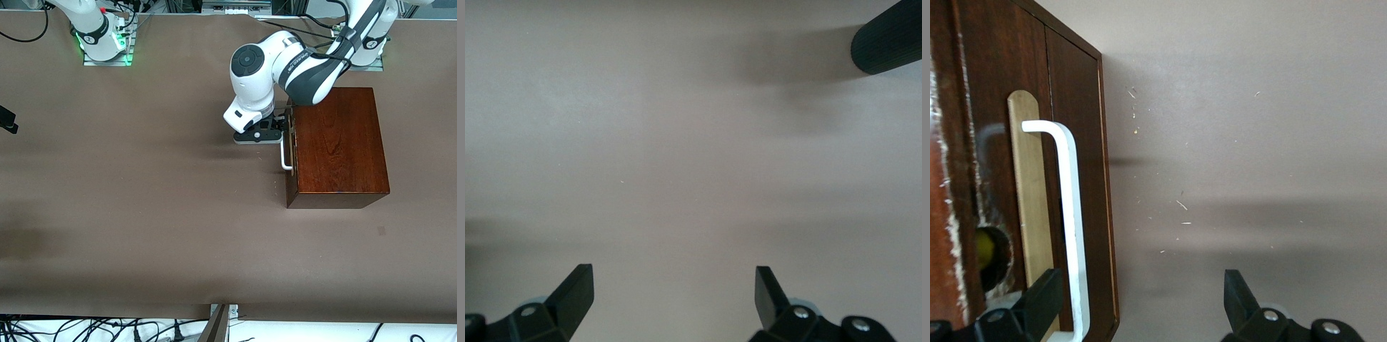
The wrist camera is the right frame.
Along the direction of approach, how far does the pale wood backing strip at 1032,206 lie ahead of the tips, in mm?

26mm

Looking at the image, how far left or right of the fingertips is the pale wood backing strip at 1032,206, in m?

left by 0.077m

